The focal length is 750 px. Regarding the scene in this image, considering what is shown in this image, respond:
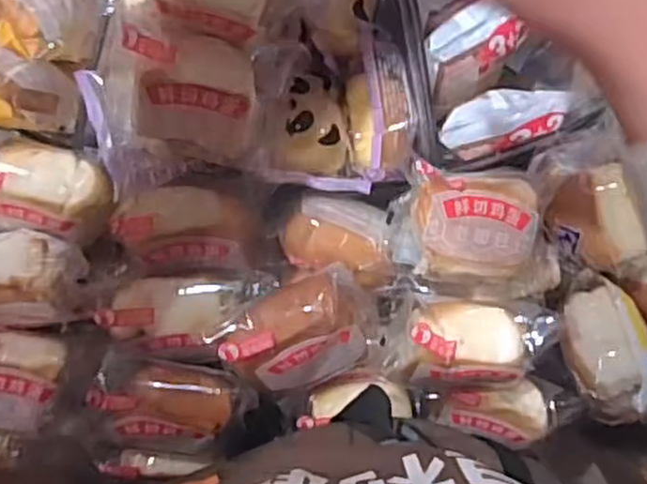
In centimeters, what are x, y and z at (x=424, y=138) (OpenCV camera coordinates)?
(7.8, -7.9, 55.9)

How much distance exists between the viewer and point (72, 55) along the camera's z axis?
0.562 m

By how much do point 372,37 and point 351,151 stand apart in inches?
3.42

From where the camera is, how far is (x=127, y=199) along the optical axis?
543 millimetres

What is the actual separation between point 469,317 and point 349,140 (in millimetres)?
165

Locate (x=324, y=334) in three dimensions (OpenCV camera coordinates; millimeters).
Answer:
(2, 63, 518)

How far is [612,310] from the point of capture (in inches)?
20.69

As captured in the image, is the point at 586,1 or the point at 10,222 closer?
the point at 586,1

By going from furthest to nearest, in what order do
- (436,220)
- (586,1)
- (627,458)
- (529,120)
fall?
(627,458) > (529,120) > (436,220) > (586,1)

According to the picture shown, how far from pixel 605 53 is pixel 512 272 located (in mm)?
268

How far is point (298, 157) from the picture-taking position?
559 millimetres

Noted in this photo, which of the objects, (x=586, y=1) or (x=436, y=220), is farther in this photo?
(x=436, y=220)

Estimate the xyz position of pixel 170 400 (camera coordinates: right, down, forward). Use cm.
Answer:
(-10.5, 11.1, 54.4)

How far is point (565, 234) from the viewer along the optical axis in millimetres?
536

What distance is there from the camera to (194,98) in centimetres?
47.4

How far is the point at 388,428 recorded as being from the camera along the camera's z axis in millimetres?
506

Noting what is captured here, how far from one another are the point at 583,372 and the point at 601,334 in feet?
0.105

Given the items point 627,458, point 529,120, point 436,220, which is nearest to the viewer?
point 436,220

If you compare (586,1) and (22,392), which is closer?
(586,1)

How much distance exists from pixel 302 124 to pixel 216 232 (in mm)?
99

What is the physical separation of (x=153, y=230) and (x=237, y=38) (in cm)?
15.0

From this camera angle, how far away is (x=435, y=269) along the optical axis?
51.7cm

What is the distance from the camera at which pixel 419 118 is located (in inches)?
21.98
